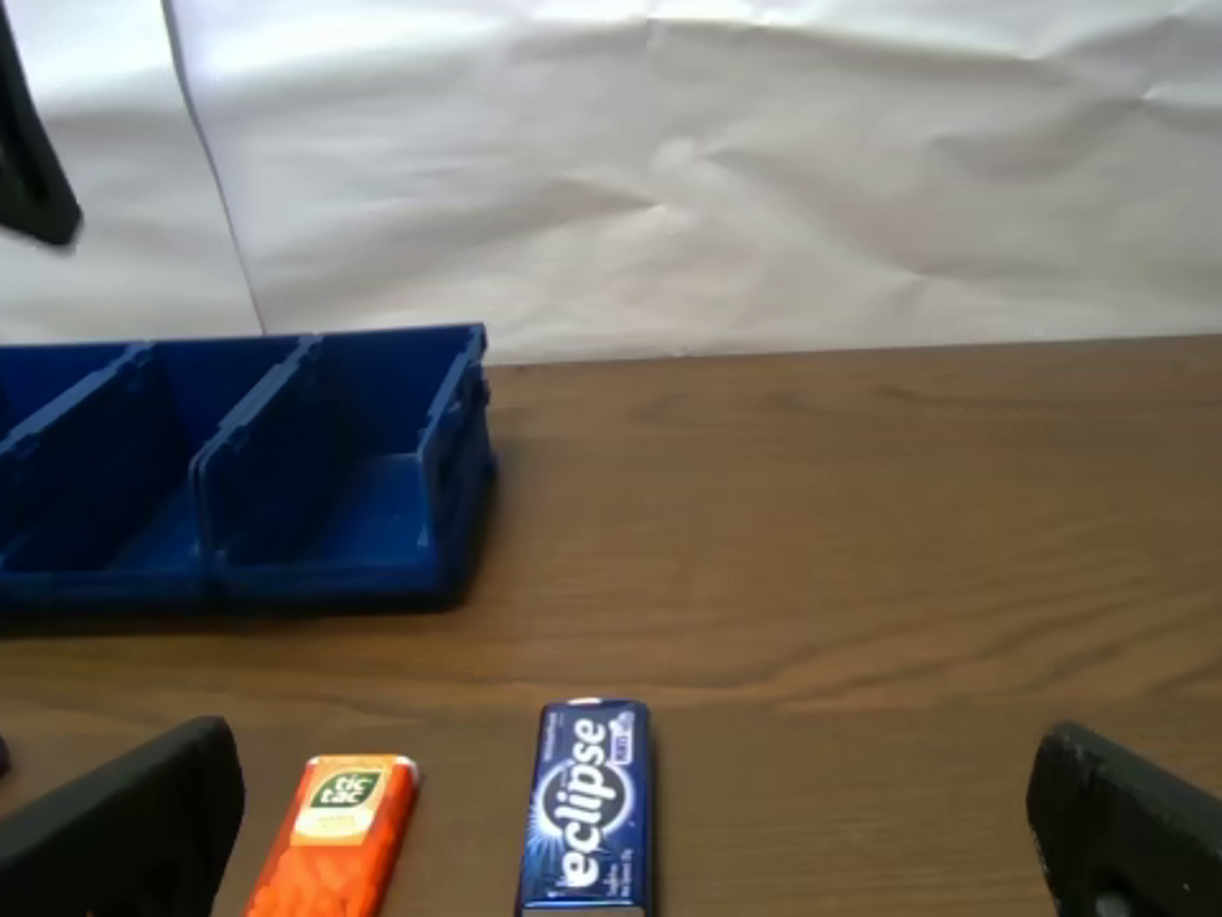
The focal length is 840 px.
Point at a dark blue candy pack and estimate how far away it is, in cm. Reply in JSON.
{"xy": [586, 852], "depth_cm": 24.3}
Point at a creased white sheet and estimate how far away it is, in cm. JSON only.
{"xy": [678, 177], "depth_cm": 53.5}
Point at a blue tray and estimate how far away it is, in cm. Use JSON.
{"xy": [197, 475], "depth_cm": 34.3}
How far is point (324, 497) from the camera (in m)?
0.448
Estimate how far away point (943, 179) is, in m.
0.535
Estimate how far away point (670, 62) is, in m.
0.498
